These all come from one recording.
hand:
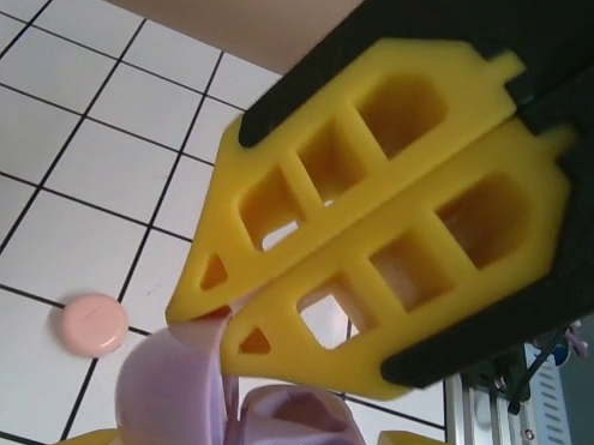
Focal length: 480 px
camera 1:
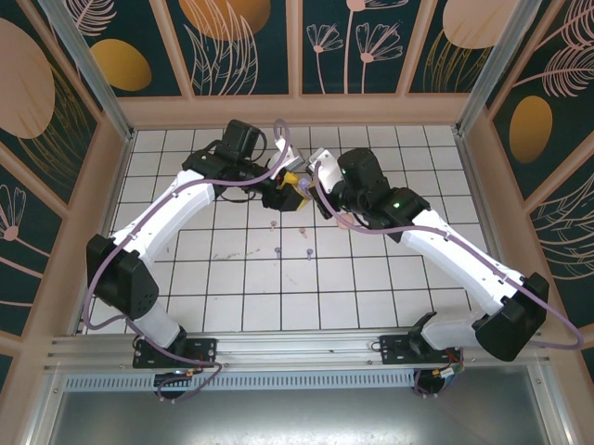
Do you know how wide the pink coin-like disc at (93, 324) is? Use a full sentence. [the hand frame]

The pink coin-like disc at (93, 324) has a width of 5.1 cm.

